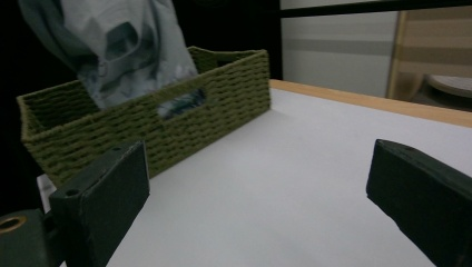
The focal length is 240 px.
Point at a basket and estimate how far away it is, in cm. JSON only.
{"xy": [223, 99], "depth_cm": 41.0}
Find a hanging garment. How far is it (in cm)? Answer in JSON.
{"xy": [123, 45], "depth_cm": 30.9}
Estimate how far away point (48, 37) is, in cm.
29.8
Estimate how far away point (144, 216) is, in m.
0.299
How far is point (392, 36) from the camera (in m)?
1.268
